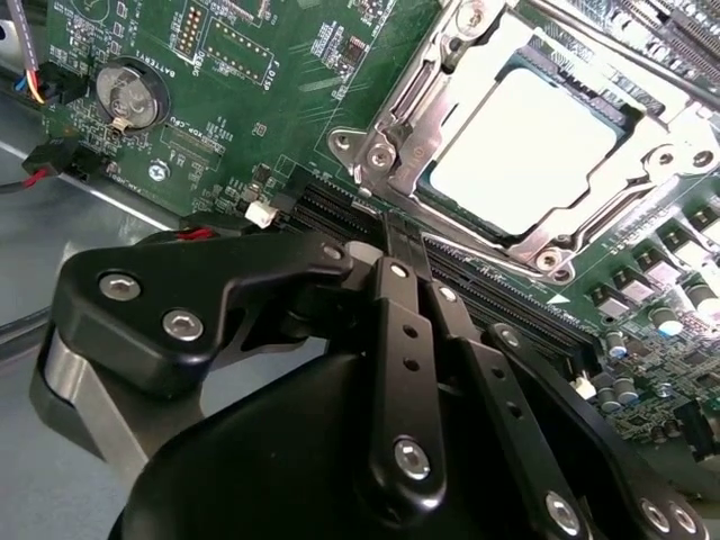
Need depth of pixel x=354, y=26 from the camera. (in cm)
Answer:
Pixel x=354, y=26 sits about 12.4 centimetres away.
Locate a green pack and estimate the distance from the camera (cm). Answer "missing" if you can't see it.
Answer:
missing
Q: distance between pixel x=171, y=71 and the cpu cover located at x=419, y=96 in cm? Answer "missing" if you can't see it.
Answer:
It's about 7.9 centimetres.
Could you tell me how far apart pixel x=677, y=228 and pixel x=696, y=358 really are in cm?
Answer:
Close to 6.9 centimetres.
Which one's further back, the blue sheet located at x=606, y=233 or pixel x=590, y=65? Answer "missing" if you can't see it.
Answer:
missing
